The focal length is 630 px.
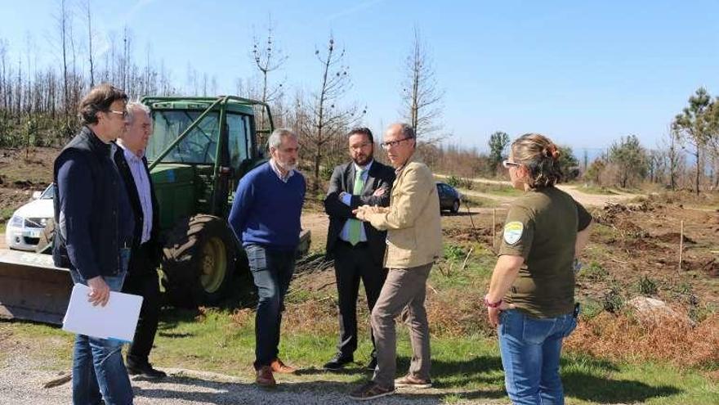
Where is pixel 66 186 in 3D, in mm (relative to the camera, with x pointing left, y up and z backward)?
(1505, 80, -3223)

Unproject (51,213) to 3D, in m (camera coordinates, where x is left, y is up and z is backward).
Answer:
(3.98, -0.15, -8.10)

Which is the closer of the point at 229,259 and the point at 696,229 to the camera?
the point at 229,259

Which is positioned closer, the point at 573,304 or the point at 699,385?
the point at 573,304

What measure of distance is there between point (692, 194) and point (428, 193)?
1276 inches

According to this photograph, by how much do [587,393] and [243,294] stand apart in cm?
455

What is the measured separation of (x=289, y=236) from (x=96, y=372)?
5.95 ft

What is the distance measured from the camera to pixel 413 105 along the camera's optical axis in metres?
27.6

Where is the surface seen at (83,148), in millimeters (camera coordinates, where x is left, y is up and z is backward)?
(1444, 282, -3283)

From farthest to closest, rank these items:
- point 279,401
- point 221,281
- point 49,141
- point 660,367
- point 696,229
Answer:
point 49,141 → point 696,229 → point 221,281 → point 660,367 → point 279,401

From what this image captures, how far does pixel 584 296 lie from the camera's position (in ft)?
24.4

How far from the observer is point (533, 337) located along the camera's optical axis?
3115mm

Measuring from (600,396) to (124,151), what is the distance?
384cm

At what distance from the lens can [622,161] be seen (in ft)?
148

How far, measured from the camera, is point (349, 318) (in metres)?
5.28

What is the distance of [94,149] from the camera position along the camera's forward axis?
3.34m

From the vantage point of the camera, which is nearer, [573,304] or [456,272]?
[573,304]

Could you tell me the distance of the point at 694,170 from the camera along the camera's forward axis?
38.8 meters

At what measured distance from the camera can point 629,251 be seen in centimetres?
1156

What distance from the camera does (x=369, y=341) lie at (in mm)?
5941

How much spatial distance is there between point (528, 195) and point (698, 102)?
128 ft

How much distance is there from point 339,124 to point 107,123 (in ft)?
70.0

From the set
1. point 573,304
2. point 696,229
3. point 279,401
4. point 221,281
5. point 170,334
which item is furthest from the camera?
point 696,229
